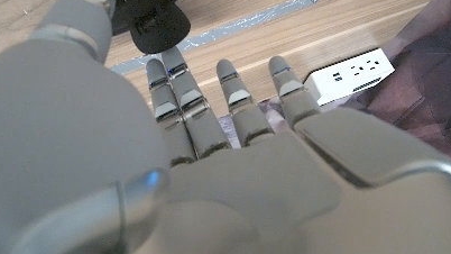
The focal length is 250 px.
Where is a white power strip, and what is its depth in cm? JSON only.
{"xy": [356, 74], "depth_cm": 43.9}
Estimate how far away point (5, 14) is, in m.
0.166
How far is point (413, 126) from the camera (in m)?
0.493
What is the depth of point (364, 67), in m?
0.440
